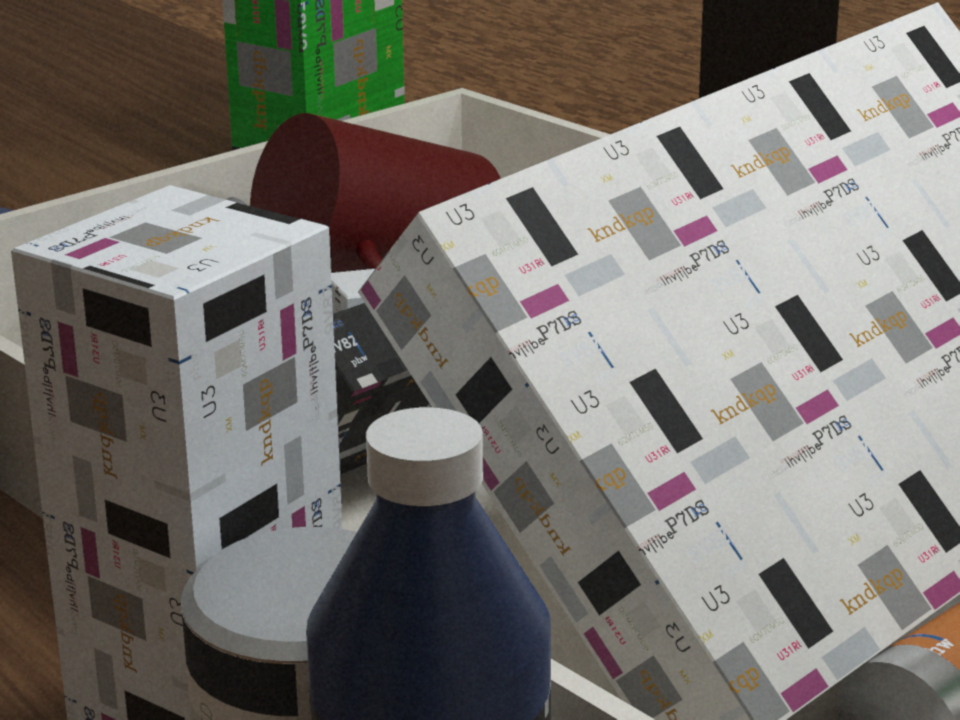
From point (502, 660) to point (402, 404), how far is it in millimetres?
346

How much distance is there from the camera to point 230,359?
1.916 feet

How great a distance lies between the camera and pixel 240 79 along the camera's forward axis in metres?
1.175

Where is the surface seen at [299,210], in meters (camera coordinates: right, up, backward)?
(-0.092, 0.076, -0.970)

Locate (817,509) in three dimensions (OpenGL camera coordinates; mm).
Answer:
(118, -52, -666)

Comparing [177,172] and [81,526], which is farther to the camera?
[177,172]

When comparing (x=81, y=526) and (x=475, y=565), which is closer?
(x=475, y=565)

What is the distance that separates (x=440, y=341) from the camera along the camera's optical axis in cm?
66.7

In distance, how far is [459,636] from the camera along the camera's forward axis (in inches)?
19.20

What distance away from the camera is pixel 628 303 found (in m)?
0.672

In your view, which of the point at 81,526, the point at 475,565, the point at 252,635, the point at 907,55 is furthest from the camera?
the point at 907,55

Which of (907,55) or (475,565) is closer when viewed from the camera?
(475,565)

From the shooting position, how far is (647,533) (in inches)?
24.79

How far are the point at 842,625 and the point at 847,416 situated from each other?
84 millimetres

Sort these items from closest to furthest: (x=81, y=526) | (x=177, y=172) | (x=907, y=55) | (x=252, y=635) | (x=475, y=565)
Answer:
(x=475, y=565) < (x=252, y=635) < (x=81, y=526) < (x=907, y=55) < (x=177, y=172)

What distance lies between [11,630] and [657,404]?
0.281m

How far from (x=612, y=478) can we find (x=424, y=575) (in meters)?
0.159

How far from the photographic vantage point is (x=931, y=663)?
2.075 ft

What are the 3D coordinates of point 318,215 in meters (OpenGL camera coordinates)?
(-0.081, 0.073, -0.956)

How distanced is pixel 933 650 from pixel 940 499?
7.3 centimetres

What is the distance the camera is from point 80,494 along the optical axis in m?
0.616

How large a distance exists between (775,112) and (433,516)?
1.065 ft

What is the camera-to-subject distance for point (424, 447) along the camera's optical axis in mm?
484
